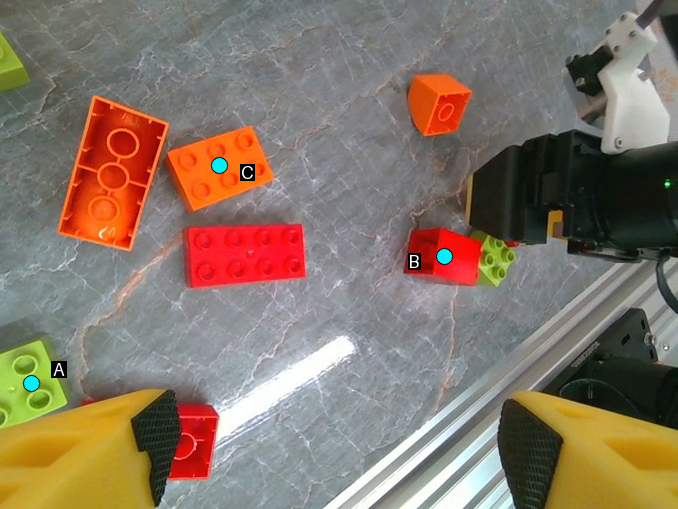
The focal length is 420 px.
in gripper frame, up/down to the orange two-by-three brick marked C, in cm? 1.9 cm up
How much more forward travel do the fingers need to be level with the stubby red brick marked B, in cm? 17.7 cm
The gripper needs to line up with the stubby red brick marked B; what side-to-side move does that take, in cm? 6.8 cm to the right
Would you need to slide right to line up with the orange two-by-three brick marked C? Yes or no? no
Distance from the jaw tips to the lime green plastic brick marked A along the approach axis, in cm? 6.5 cm
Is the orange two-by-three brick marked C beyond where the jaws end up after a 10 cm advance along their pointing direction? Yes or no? yes
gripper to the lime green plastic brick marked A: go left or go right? left
